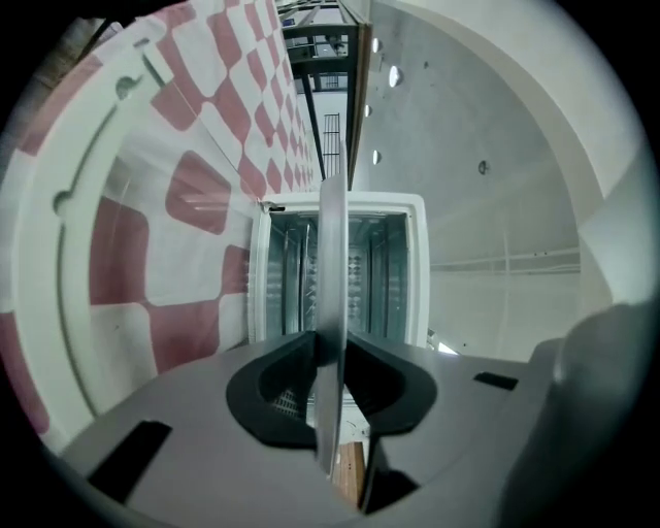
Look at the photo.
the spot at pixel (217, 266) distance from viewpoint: 15.6 cm.
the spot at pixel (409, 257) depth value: 21.7 cm.
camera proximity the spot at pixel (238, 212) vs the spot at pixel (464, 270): The spot at pixel (238, 212).
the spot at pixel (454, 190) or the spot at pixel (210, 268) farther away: The spot at pixel (454, 190).
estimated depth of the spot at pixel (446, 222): 324.6 cm.
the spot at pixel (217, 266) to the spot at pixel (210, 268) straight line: 1.0 cm.
